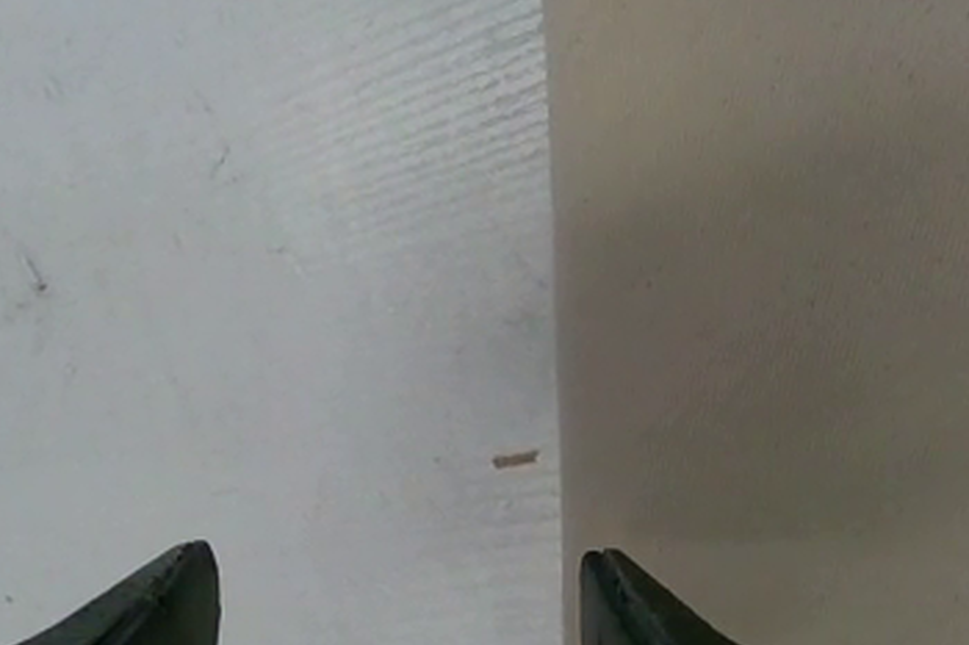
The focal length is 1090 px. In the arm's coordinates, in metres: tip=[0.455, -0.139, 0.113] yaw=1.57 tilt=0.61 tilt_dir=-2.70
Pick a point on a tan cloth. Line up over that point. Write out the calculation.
Tan cloth: at (937, 62)
Spot straight below the gripper: (548, 379)
Offset right in the image ~ 0.068 m
Offset up in the image ~ 0.065 m
Image right, in the arm's axes = (cos(yaw), sin(yaw)) = (cos(1.57), sin(1.57)) = (0.001, 1.000)
Image up, in the arm's axes = (-sin(yaw), cos(yaw)) = (-1.000, 0.001)
Move = offset right * image right + offset up * image up = 0.068 * (0.001, 1.000) + 0.065 * (-1.000, 0.001) = (-0.065, 0.068) m
Goal = tip + move = (0.455, -0.139) + (-0.065, 0.068) = (0.390, -0.071) m
Distance to move = sqrt((-0.065)**2 + 0.068**2) = 0.094 m
Lined up before the move (within 0.02 m)? 0.094 >= 0.02, so no
